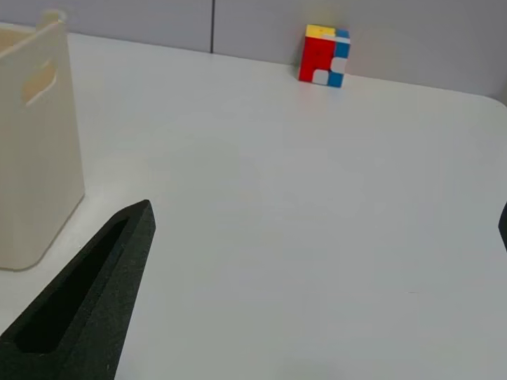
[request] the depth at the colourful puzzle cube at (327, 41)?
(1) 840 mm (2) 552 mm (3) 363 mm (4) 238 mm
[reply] (2)
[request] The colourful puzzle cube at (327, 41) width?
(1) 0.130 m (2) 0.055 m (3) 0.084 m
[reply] (2)
